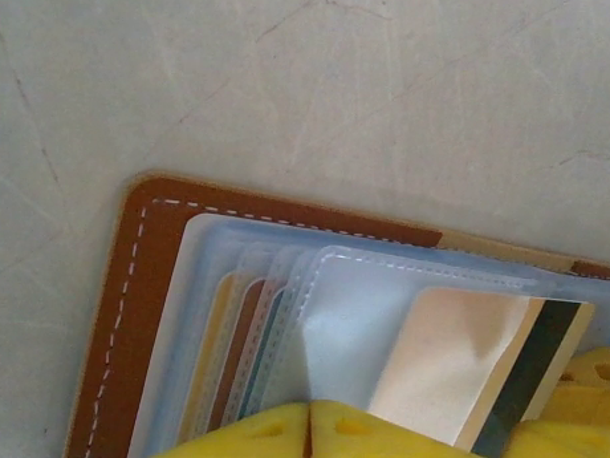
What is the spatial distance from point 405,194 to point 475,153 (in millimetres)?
16

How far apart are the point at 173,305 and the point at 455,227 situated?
5.6cm

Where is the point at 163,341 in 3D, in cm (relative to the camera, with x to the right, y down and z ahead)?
(-2.2, 1.8, 8.2)

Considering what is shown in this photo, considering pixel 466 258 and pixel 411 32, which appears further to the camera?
pixel 466 258

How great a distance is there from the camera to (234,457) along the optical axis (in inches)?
2.75

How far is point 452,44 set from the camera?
0.09m

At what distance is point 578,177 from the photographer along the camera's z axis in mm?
113

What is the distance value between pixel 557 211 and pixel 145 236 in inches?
3.48

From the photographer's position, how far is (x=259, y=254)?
0.275 feet

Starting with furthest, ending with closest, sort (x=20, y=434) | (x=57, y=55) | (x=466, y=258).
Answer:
(x=466, y=258) → (x=20, y=434) → (x=57, y=55)

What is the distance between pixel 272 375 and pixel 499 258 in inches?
2.14

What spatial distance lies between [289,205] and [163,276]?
2.3 cm

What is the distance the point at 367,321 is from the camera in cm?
9.8

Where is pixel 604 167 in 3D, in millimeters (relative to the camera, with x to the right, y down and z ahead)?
(66, -14, 115)

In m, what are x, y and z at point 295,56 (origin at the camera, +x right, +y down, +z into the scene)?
(-0.001, -0.025, 0.074)

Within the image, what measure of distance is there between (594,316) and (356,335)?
7.7cm

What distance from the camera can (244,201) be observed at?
80 millimetres

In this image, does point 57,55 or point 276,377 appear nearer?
point 57,55

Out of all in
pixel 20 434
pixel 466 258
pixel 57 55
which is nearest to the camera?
pixel 57 55

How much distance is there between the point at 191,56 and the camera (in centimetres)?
6.8

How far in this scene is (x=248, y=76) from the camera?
73mm

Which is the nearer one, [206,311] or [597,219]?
[206,311]

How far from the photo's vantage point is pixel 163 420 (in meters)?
0.09
